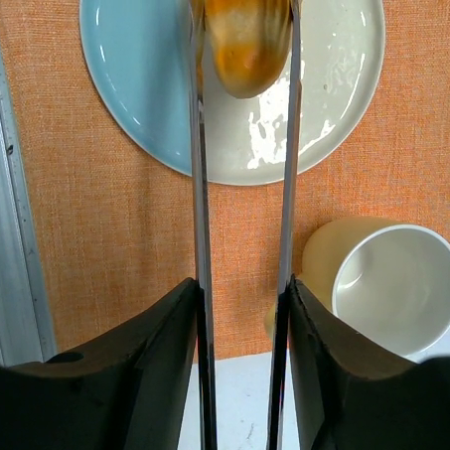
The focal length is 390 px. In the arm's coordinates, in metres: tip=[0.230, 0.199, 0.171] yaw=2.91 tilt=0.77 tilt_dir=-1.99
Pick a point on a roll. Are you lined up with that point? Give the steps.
Roll: at (244, 45)
Going straight down, the gripper lands at: (215, 238)
Error right in the picture ≈ 0.008 m
Error up in the picture ≈ 0.108 m
Picture right, in the arm's axes = (cos(yaw), sin(yaw)) = (cos(2.91), sin(2.91)) = (-0.973, 0.230)
Picture up, in the arm's axes = (-sin(yaw), cos(yaw)) = (-0.230, -0.973)
Move = error right * picture right + error up * picture up = 0.008 * (-0.973, 0.230) + 0.108 * (-0.230, -0.973) = (-0.033, -0.103) m
Goal = tip + move = (0.230, 0.199) + (-0.033, -0.103) = (0.197, 0.096) m
Length of the move = sqrt((-0.033)^2 + (-0.103)^2) = 0.108 m
Lined up (within 0.02 m)? 0.108 >= 0.02, so no
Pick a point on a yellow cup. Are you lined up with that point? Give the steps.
Yellow cup: at (393, 283)
Going straight down, the gripper lands at: (215, 238)
Error right in the picture ≈ 0.123 m
Error up in the picture ≈ -0.028 m
Picture right, in the arm's axes = (cos(yaw), sin(yaw)) = (cos(2.91), sin(2.91)) = (-0.973, 0.230)
Picture up, in the arm's axes = (-sin(yaw), cos(yaw)) = (-0.230, -0.973)
Move = error right * picture right + error up * picture up = 0.123 * (-0.973, 0.230) + (-0.028) * (-0.230, -0.973) = (-0.113, 0.056) m
Goal = tip + move = (0.230, 0.199) + (-0.113, 0.056) = (0.117, 0.255) m
Length of the move = sqrt((-0.113)^2 + 0.056^2) = 0.126 m
Lined up (within 0.02 m)? 0.126 >= 0.02, so no
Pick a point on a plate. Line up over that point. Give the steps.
Plate: at (339, 89)
Going straight down, the gripper lands at: (215, 238)
Error right in the picture ≈ 0.091 m
Error up in the picture ≈ 0.111 m
Picture right, in the arm's axes = (cos(yaw), sin(yaw)) = (cos(2.91), sin(2.91)) = (-0.973, 0.230)
Picture up, in the arm's axes = (-sin(yaw), cos(yaw)) = (-0.230, -0.973)
Move = error right * picture right + error up * picture up = 0.091 * (-0.973, 0.230) + 0.111 * (-0.230, -0.973) = (-0.114, -0.087) m
Goal = tip + move = (0.230, 0.199) + (-0.114, -0.087) = (0.116, 0.112) m
Length of the move = sqrt((-0.114)^2 + (-0.087)^2) = 0.143 m
Lined up before the move (within 0.02 m)? 0.143 >= 0.02, so no
